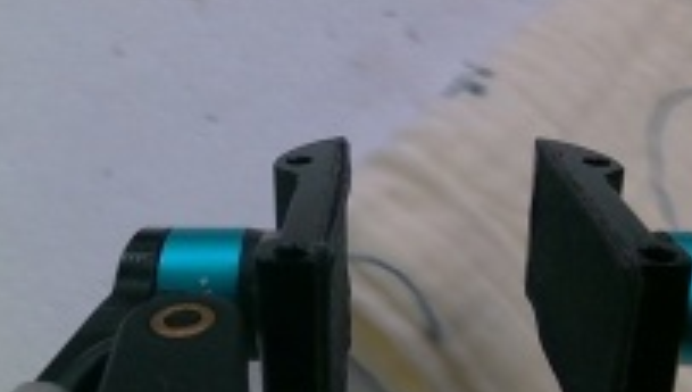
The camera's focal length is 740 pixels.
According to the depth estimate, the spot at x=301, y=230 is 8.0 centimetres from the camera.
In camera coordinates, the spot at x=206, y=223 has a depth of 15.7 centimetres.
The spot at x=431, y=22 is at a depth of 19.1 centimetres.
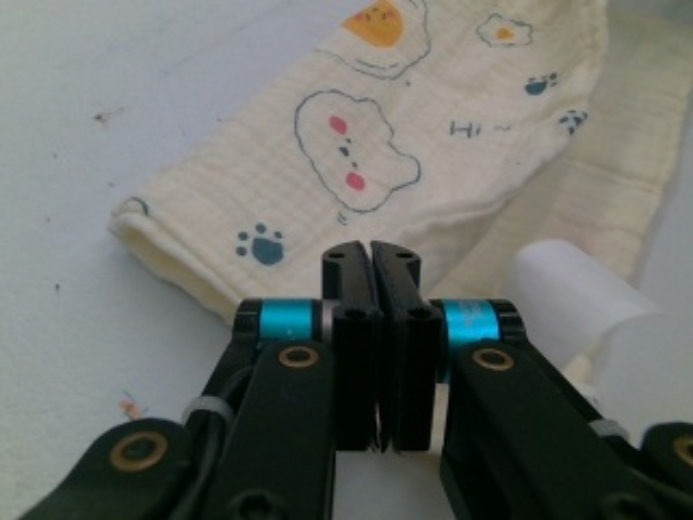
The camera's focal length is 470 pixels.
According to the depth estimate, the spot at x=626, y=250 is 18.0 centimetres from the camera.
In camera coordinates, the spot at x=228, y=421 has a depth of 6.5 centimetres.
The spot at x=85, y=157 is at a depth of 18.7 centimetres.
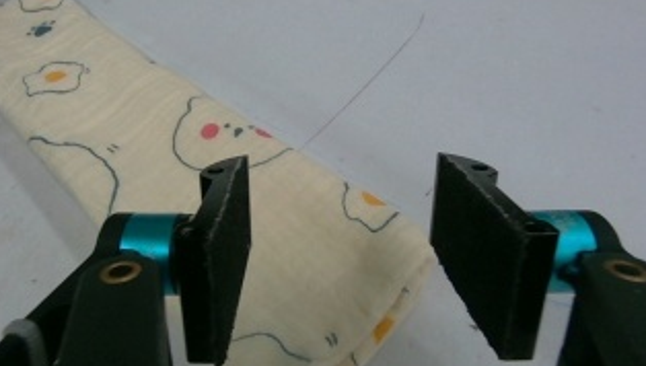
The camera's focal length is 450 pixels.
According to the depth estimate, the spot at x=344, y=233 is 14.8 centimetres from the camera.
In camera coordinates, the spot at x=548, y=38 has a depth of 20.3 centimetres.
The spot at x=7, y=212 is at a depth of 20.1 centimetres.
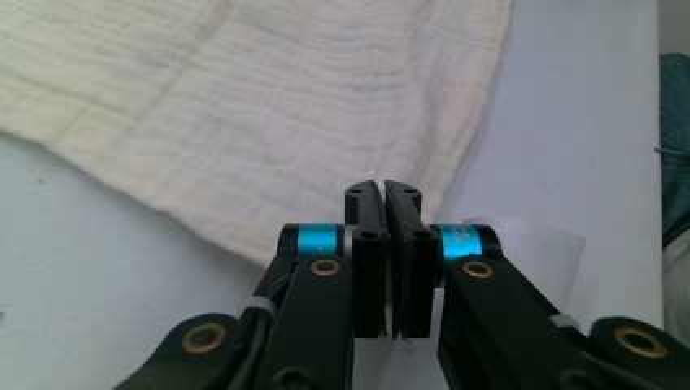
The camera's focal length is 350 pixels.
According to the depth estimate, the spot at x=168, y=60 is 16.2 centimetres from the camera.
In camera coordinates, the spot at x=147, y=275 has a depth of 11.9 centimetres.
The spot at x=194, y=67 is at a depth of 16.1 centimetres.
